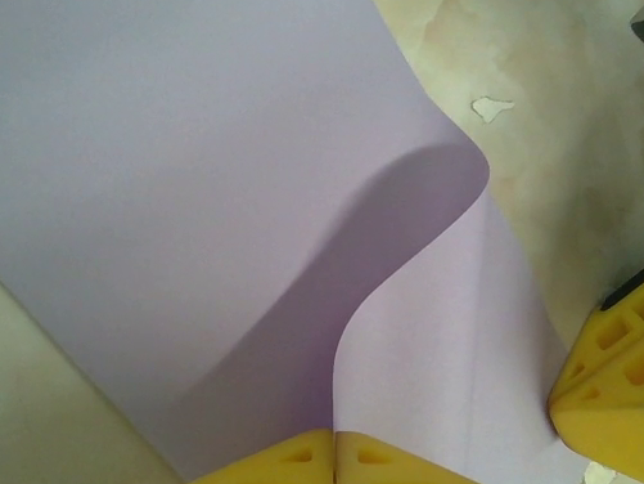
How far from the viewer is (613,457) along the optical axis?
0.405 ft

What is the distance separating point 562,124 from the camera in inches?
6.02

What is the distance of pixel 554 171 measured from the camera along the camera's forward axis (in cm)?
14.9

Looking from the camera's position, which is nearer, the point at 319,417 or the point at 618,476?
the point at 319,417

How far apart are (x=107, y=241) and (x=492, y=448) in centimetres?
10.4

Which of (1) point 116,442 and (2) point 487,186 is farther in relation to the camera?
(2) point 487,186

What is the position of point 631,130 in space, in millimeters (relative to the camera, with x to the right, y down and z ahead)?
(105, -38, 171)

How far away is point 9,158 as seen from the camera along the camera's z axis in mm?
84

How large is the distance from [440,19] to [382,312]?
0.077 m

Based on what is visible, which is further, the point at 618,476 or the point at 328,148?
the point at 618,476

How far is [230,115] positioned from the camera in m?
0.103

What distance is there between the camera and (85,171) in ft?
0.292

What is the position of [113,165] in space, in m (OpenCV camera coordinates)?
(-0.037, -0.014, 0.091)

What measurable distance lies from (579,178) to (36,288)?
0.148 metres

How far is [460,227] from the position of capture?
0.128 meters

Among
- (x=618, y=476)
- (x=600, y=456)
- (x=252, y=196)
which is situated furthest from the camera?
(x=618, y=476)

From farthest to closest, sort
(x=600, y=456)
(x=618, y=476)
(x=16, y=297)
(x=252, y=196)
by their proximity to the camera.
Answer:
(x=618, y=476) > (x=600, y=456) > (x=252, y=196) > (x=16, y=297)

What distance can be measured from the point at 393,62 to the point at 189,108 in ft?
0.172

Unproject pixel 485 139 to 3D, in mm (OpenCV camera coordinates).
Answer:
(44, -27, 137)

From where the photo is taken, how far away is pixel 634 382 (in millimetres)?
121

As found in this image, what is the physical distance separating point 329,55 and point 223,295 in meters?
0.058

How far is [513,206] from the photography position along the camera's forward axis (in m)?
0.140

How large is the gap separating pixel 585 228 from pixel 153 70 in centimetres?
13.0
